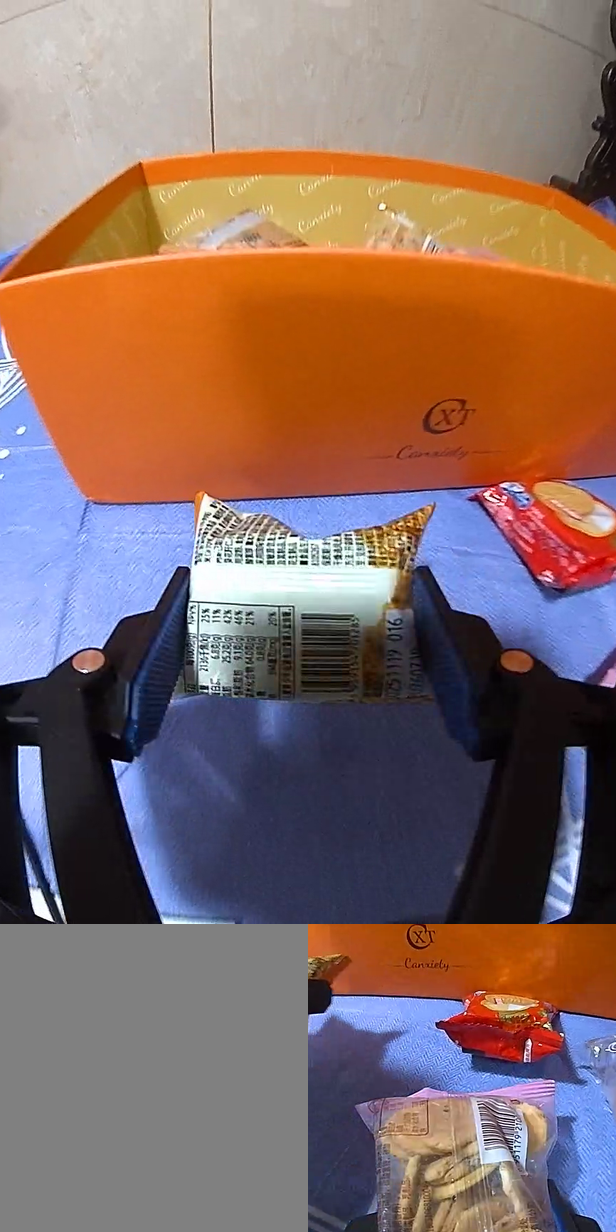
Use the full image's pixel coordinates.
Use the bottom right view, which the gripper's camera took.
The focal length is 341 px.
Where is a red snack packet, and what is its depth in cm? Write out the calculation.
Pixel: (506, 1027)
Endpoints: (443, 1020), (561, 1035)
Size in the image = √((561 - 443)² + (1035 - 1020)²) = 119 px
Real size ≈ 5.8 cm
Depth = focal length · real size / size in the image = 341 · 5.8 / 119 = 16.6 cm
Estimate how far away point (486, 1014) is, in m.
0.163
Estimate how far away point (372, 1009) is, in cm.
24.2
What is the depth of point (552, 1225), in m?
0.096
